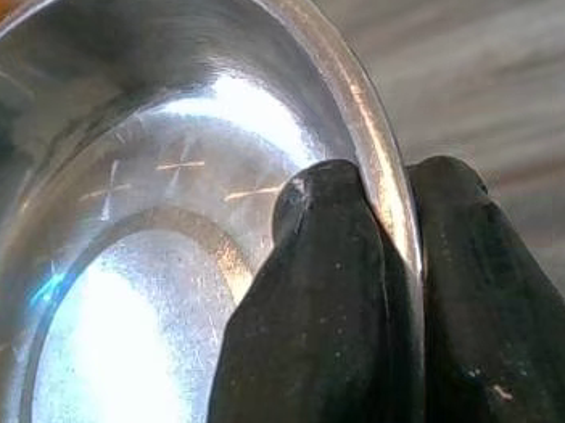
Can you tell how far the spot at pixel (456, 36) is from the camera? About 29.1 cm.
In this picture, how far from the camera is the spot at pixel (390, 13)? About 35.2 cm.
Find the depth of the spot at pixel (147, 78). About 16.0 cm.
Out of the spot at pixel (248, 393) and the spot at pixel (177, 354), which is closer in? The spot at pixel (248, 393).
Give an estimate of the distance between the spot at pixel (390, 13) and the spot at pixel (317, 227). About 30.4 cm.
